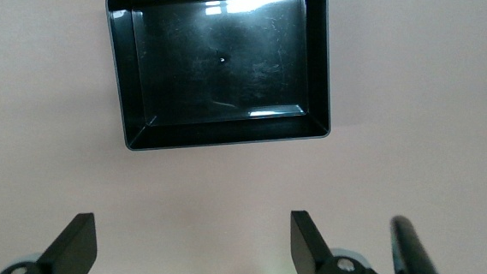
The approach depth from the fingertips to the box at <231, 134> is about 384 millimeters.
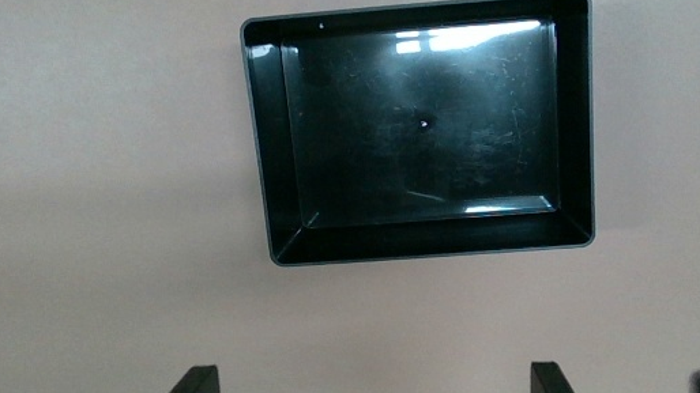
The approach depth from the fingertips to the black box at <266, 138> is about 376 millimeters.
